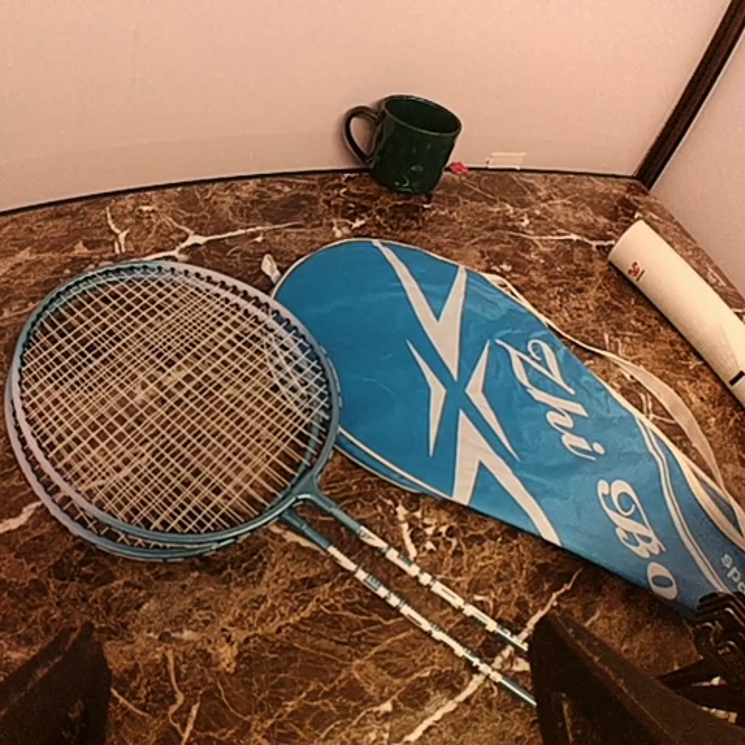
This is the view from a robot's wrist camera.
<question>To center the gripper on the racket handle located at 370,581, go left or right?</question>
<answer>Should be right.</answer>
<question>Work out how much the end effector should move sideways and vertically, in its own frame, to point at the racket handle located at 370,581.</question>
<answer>The in-plane displacement from the gripper axis to the racket handle located at 370,581 amounts to 3.2 cm to the right and 14.6 cm down.</answer>
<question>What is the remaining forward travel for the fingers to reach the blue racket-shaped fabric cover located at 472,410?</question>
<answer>Something like 28.0 cm.</answer>
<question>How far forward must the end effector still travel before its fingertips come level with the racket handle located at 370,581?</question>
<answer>About 16.1 cm along the axis.</answer>
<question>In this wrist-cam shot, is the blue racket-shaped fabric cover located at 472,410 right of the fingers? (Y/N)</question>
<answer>Y</answer>
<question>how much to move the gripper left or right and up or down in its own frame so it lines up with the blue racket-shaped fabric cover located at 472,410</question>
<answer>Shift 11.8 cm to the right and 9.5 cm down.</answer>
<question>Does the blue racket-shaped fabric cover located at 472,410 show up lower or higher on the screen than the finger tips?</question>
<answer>In the camera image, the blue racket-shaped fabric cover located at 472,410 appears higher than the finger tips.</answer>
